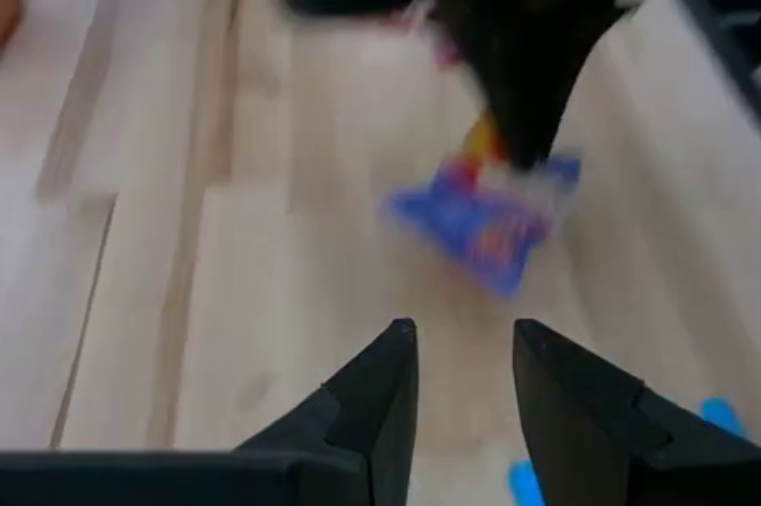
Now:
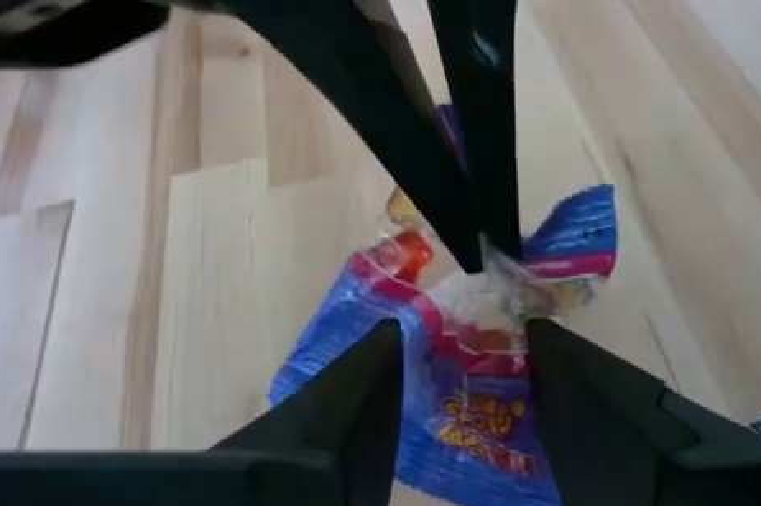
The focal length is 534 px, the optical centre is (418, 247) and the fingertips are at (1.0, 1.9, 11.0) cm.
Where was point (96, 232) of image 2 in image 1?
[136, 225]
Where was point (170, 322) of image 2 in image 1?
[198, 313]
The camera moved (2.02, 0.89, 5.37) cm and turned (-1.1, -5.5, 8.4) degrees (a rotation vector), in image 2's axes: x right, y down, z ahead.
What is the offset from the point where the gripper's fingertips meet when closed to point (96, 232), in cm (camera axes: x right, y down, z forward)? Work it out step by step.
Same point in image 1: (136, 225)
Lens distortion: small
Without the rotation = (136, 225) rotated by (1.1, 5.5, -8.4) degrees = (197, 252)
Shift in x = 197 - 96 = 101 px
Pixels from centre = 197 - 418 = -221 px
Depth = (focal length * move right - pixels from centre * move ahead) / shift = (534 * 2.02 - (-221) * 5.37) / 101 = (1078.68 - (-1186.77)) / 101 = 2265.45 / 101 = 22.4 cm
Right of the camera = (x - centre x) * depth / focal length = (96 - 418) * 22.4 / 534 = -13.5 cm
Down from the camera = (y - centre y) * depth / focal length = (232 - 247) * 22.4 / 534 = -0.6 cm
From the fingertips = (right, down, depth) - fingertips = (-13.5, -0.6, 22.4) - (1.0, 1.9, 11.0) = (-14.5, -2.5, 11.4) cm
Between the fingers? no
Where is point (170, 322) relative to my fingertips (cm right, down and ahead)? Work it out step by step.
Same point in image 1: (198, 313)
Lens distortion: small
Without the rotation = (198, 313) rotated by (1.1, 5.5, -8.4) degrees = (267, 327)
Shift in x = 267 - 170 = 97 px
Pixels from centre = 267 - 418 = -151 px
Depth = (focal length * move right - pixels from centre * move ahead) / shift = (534 * 2.02 - (-151) * 5.37) / 97 = (1078.68 - (-810.87)) / 97 = 1889.55 / 97 = 19.5 cm
Right of the camera = (x - centre x) * depth / focal length = (170 - 418) * 19.5 / 534 = -9.1 cm
Down from the camera = (y - centre y) * depth / focal length = (322 - 247) * 19.5 / 534 = 2.7 cm
From the fingertips = (right, down, depth) - fingertips = (-9.1, 2.7, 19.5) - (1.0, 1.9, 11.0) = (-10.1, 0.8, 8.5) cm
Between the fingers? no
